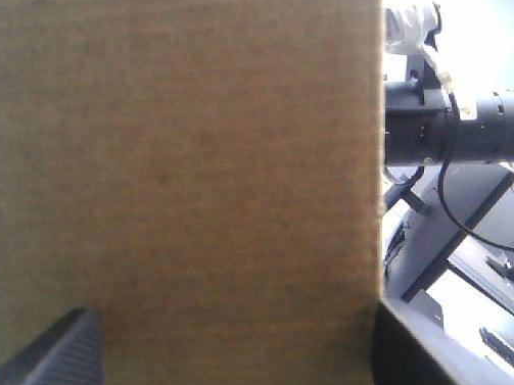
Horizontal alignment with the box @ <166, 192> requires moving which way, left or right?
left
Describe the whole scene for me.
A brown cardboard surface is very close to the camera and covers most of the view, with blurry dark gripper fingers at the bottom corners. On the right, behind it, there is a dark cylindrical piece of equipment that looks like part of a robot arm, with a cable hanging in a curve. Beyond that are pale grey and white surfaces with dark slots or strips.
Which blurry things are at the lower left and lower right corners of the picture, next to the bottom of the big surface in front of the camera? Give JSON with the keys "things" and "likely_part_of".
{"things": "two dark, blurry finger shapes", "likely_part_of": "the gripper carrying the camera"}
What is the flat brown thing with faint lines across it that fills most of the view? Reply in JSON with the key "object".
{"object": "a piece of cardboard, possibly the side of a box"}
